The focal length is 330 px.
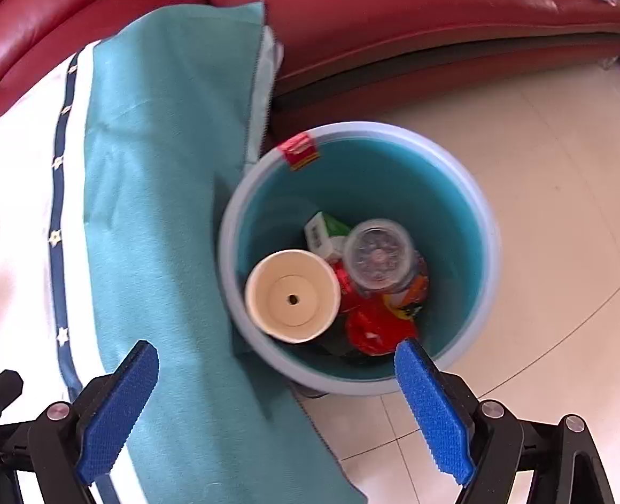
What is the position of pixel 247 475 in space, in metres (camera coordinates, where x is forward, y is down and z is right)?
(0.164, 0.136, -0.035)

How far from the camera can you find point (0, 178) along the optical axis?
27.0cm

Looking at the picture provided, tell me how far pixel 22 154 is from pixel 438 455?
46.7 cm

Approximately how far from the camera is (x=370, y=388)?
0.714 feet

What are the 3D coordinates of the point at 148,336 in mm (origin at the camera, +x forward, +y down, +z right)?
(189, 55, -104)

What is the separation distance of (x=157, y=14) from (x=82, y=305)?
1.296ft

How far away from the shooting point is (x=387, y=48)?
447 mm

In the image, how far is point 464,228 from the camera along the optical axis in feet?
0.910

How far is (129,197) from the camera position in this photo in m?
0.221

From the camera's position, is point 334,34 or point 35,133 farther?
point 334,34

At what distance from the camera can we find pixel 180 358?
18.3 cm

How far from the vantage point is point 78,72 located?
0.982ft

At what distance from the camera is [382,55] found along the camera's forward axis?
0.462 metres

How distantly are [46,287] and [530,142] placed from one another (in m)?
1.031

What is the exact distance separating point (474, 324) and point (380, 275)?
9.0 cm

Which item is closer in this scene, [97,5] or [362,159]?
[362,159]

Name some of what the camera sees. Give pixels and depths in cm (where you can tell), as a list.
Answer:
- green-and-white box (325, 232): 37.6 cm
- clear bottle (381, 256)
- red tag (299, 152): 29.1 cm
- paper cup (293, 296): 26.3 cm
- floor (576, 243)
- bin (485, 254): 24.1 cm

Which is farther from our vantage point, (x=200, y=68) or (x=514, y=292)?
(x=514, y=292)
